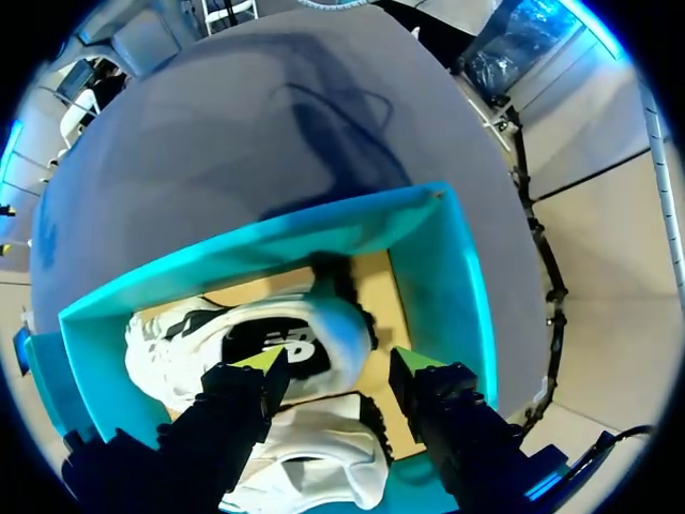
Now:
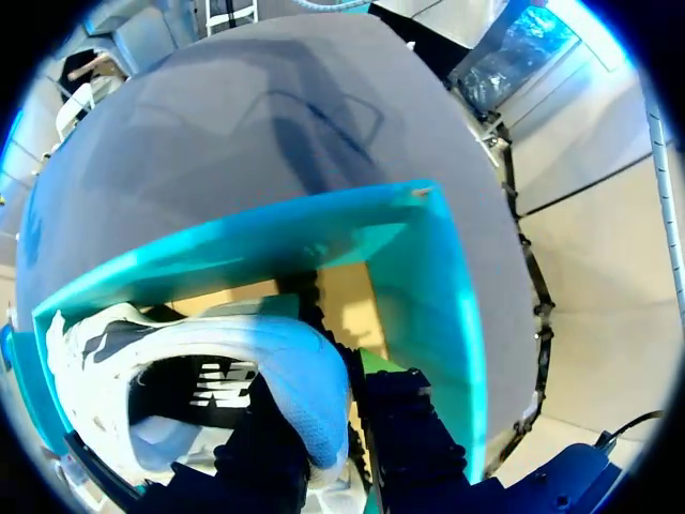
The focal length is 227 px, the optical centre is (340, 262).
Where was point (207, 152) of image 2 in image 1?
[226, 149]
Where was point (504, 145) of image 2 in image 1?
[515, 128]
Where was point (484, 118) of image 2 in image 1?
[493, 102]
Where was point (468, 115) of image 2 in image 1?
[476, 98]
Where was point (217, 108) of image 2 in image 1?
[232, 105]
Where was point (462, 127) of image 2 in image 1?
[472, 118]
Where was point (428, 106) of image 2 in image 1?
[439, 97]
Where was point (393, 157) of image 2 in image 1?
[408, 149]
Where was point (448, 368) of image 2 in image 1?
[462, 347]
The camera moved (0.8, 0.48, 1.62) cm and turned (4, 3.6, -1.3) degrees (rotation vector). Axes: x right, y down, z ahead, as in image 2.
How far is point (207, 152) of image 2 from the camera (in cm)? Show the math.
Same point in image 1: (226, 149)
Lens distortion: too large to triangulate
Depth by eye ≈ 22.6 cm
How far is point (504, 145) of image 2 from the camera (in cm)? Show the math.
Same point in image 1: (515, 128)
Lens distortion: too large to triangulate
Depth by eye ≈ 122.7 cm
